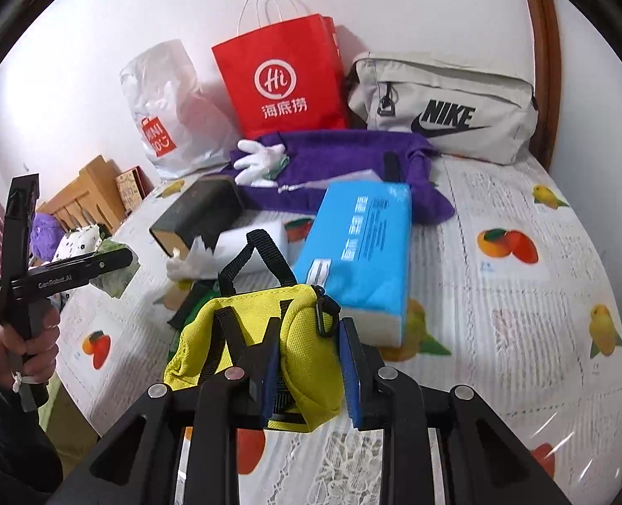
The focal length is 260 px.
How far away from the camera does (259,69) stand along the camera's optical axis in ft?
1.297

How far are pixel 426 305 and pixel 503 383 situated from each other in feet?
0.334

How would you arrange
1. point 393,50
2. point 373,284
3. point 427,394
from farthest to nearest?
point 393,50
point 373,284
point 427,394

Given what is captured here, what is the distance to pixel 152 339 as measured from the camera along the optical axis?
241 millimetres

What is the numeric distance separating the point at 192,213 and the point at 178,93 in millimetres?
315

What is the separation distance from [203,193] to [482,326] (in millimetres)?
355

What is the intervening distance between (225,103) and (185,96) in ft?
0.450

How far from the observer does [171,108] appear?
40.0 centimetres

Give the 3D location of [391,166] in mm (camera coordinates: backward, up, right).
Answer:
(-368, 135, 125)

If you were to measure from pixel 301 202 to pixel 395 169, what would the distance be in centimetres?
15.7

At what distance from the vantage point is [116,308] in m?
0.290

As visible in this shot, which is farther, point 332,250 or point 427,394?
point 332,250

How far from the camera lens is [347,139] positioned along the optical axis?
0.438 metres

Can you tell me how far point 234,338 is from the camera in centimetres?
12.2

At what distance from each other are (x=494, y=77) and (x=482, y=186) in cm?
21.2

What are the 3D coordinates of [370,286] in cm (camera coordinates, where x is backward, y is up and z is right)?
(-16.9, -2.3, 4.1)

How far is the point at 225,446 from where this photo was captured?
4.6 centimetres

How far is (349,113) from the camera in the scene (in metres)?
0.460

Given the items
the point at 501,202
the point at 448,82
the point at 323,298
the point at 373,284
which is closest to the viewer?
the point at 323,298

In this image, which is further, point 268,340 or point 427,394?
point 268,340

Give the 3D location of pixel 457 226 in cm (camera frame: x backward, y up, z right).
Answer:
(-26.3, 3.2, 17.1)

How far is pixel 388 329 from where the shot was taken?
16.8cm

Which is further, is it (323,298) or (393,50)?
(393,50)
